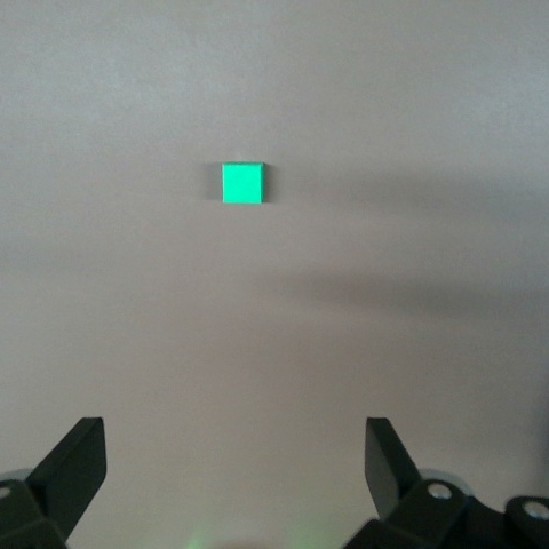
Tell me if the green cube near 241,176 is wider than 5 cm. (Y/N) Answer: N
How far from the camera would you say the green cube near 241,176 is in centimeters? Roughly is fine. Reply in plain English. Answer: 39 cm, roughly.
